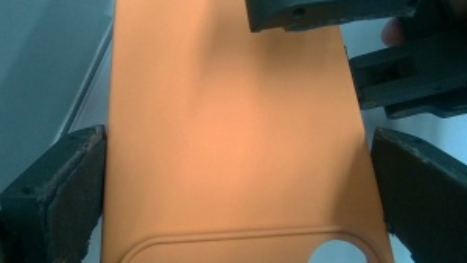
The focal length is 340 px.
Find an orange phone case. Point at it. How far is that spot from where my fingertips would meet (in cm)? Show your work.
Where the fingertips would meet: at (237, 147), depth: about 11.4 cm
Orange phone case: at (242, 182), depth: about 8.1 cm
Forward = object depth - fingertip depth = 8.1 - 11.4 = -3.3 cm
Right of the fingertips: about -0.2 cm
Down from the fingertips: about 0.6 cm
Straight-line distance = sqrt(forward^2 + right^2 + down^2) = sqrt((-3.3)^2 + (-0.2)^2 + 0.6^2) = 3.4 cm
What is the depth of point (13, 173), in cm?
15.9
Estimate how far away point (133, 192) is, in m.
0.080
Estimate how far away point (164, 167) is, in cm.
8.2
